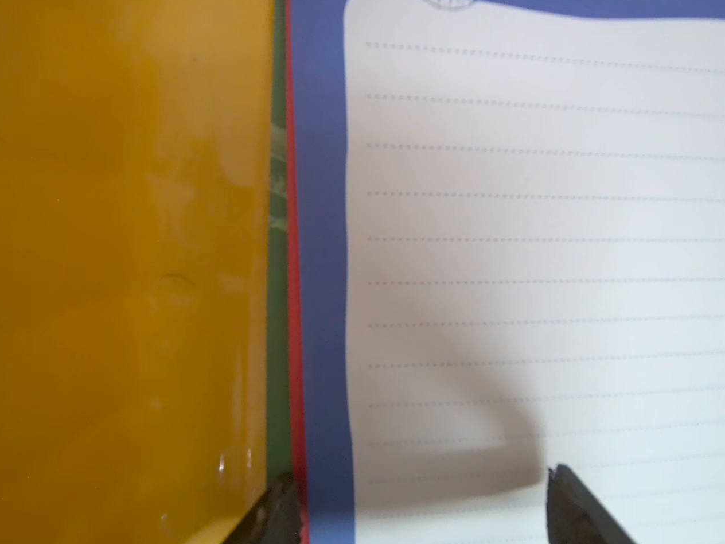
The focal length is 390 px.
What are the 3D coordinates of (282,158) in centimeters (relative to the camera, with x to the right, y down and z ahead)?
(-1.6, -2.3, 8.6)

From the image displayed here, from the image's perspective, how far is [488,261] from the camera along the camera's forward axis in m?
0.086

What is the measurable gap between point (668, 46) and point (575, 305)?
0.191 feet

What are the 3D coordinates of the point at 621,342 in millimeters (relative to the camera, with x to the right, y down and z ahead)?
(65, 17, 87)

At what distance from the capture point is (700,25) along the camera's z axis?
74 millimetres

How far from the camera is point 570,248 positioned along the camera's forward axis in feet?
0.276

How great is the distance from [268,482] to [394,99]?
89 mm

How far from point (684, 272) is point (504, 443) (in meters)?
0.060

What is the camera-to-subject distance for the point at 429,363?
0.092m

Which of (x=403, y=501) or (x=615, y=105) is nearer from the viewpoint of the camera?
(x=615, y=105)

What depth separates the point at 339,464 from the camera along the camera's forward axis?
3.82 inches

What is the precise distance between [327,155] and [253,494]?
78mm

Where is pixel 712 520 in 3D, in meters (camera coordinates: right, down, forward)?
(0.098, 0.065, 0.094)

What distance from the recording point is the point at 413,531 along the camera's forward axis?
0.099m

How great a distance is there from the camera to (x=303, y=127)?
0.083 m

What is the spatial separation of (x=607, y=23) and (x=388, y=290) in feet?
0.239

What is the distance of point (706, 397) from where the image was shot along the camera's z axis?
0.088 metres

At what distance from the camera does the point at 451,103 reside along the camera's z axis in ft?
0.262

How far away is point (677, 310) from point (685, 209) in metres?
0.023
